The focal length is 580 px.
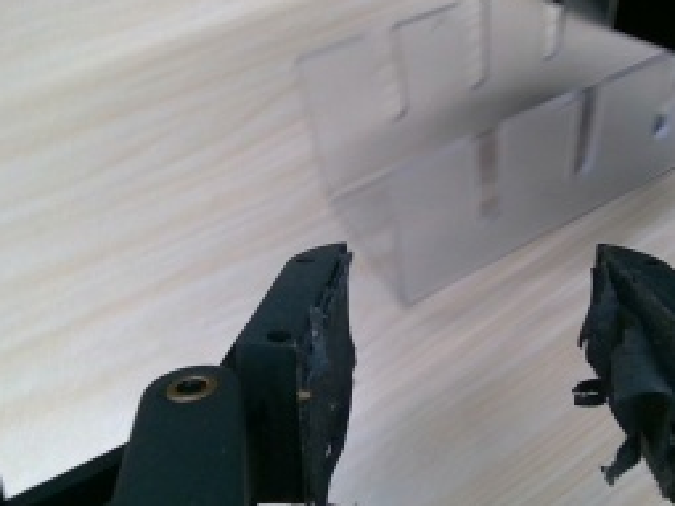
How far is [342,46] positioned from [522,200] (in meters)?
0.08

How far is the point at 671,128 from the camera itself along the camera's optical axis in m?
0.21

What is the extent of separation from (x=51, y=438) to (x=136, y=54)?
22.6 cm

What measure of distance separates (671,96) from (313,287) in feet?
0.56

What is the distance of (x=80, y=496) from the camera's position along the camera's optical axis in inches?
2.76

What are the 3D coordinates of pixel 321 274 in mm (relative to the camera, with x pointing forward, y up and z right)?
(95, -3, -2)

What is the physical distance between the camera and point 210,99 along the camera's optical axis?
312 mm

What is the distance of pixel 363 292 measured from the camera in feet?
0.73

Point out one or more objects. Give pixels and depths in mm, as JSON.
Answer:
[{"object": "rack", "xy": [525, 168], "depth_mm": 182}]

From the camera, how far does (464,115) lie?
244 millimetres

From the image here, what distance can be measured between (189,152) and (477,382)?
7.02 inches

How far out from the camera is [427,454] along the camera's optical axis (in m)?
0.18

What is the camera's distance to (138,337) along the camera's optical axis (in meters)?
0.23

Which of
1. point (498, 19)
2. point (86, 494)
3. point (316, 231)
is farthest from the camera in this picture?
point (316, 231)

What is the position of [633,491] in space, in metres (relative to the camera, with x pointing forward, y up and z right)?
(0.162, -0.073, 0.090)

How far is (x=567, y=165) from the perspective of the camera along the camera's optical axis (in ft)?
0.63

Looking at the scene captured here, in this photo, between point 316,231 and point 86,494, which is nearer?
point 86,494

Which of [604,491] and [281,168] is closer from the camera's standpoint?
[604,491]
